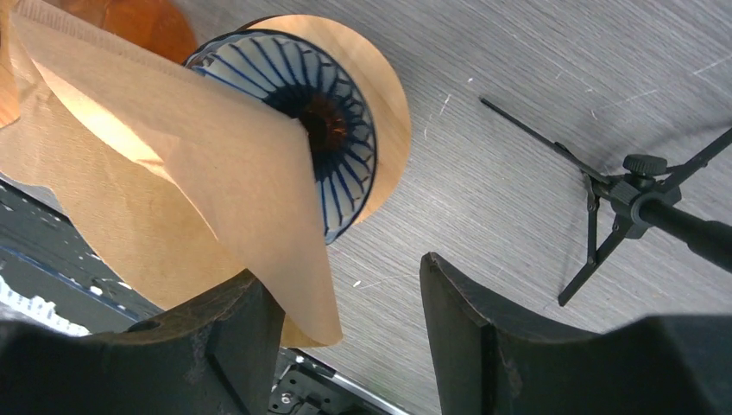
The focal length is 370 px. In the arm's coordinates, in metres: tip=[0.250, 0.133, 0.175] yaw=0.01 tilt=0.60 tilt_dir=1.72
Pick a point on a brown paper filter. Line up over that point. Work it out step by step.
Brown paper filter: pixel (171, 163)
Spot straight below the gripper: (367, 209)
Offset right in the picture ≈ -0.045 m
Offset up in the picture ≈ 0.043 m
Picture right, in the arm's axes = (cos(yaw), sin(yaw)) = (cos(0.01), sin(0.01)) = (1.000, 0.010)
Picture up, in the arm's axes = (-sin(yaw), cos(yaw)) = (-0.010, 1.000)
Move = offset right × picture right + offset up × picture up = -0.045 × (1.000, 0.010) + 0.043 × (-0.010, 1.000) = (-0.045, 0.043) m
Target = tip + move = (0.250, 0.133) + (-0.045, 0.043) = (0.205, 0.176) m
Length of the move = √((-0.045)² + 0.043²) = 0.062 m
Lined up to begin with (within 0.02 m)? 0.062 ≥ 0.02, so no
